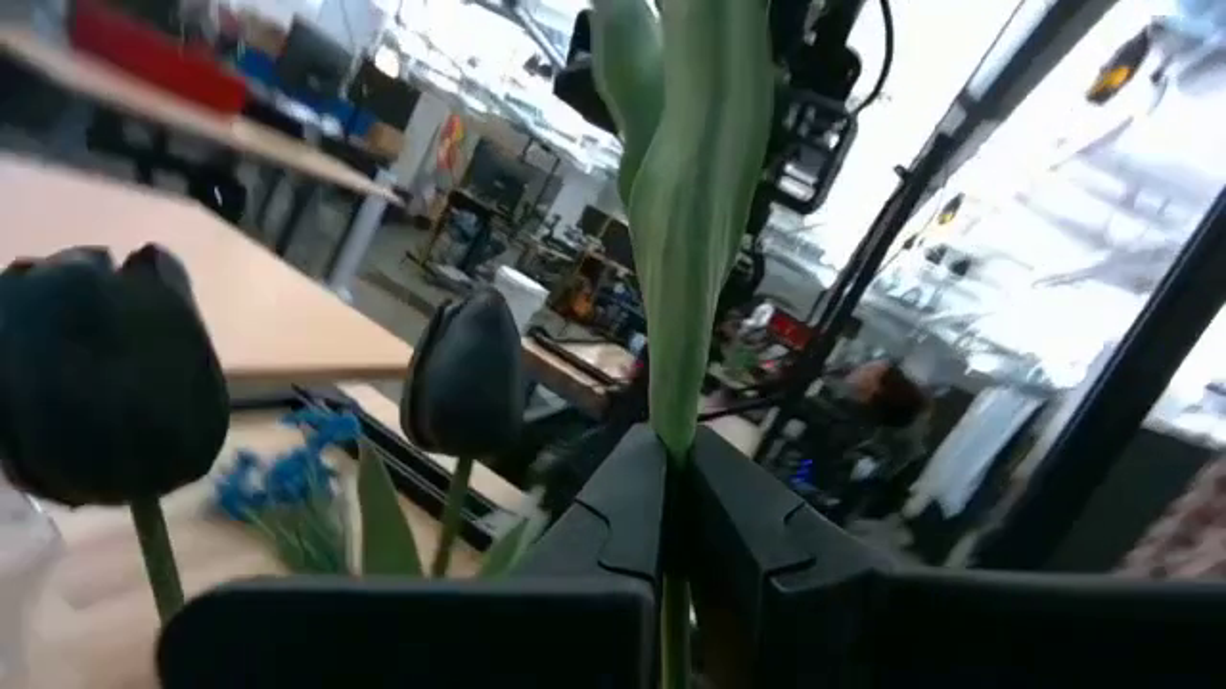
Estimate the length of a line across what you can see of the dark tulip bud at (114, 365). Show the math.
Physical size ~ 4.1 cm
Edges: (114, 270), (114, 504)
Apparent size = 504 - 270 = 234 px
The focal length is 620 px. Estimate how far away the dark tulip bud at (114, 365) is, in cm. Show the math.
Distance = focal length * physical size / apparent size = 620 * 4.1 / 234 = 10.9 cm
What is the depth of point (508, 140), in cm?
548.6
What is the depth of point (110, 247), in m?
0.908
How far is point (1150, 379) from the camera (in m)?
0.490
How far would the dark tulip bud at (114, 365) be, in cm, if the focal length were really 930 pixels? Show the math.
Distance = focal length * physical size / apparent size = 930 * 4.1 / 234 = 16.3 cm
